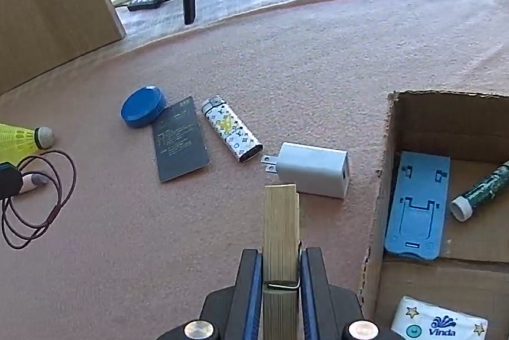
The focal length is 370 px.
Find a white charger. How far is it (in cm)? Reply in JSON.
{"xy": [315, 169], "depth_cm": 24.3}
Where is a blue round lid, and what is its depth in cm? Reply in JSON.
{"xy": [142, 108], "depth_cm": 35.6}
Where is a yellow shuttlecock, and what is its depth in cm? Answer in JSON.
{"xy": [13, 143], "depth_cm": 35.6}
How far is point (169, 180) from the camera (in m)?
0.310
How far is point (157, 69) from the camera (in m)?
0.410
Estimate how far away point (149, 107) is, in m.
0.354
